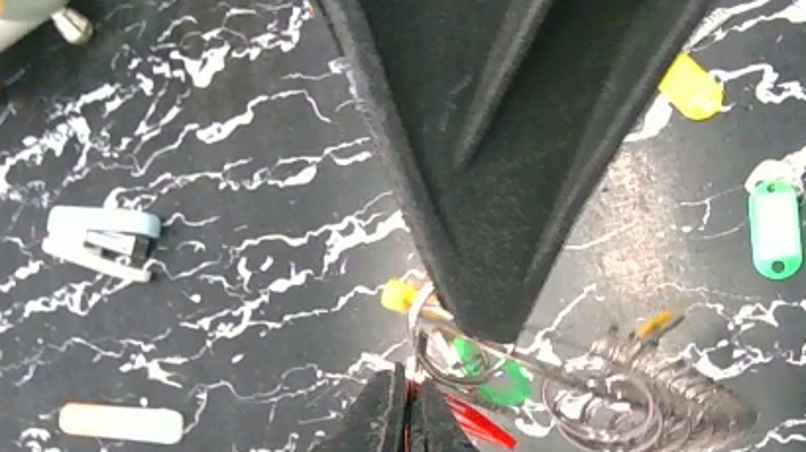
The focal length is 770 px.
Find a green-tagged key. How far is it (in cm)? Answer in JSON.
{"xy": [775, 201], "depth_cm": 37.7}
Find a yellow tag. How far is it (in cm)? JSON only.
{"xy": [689, 85], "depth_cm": 40.3}
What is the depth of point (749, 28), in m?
0.40
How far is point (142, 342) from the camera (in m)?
0.58
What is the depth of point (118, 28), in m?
0.62
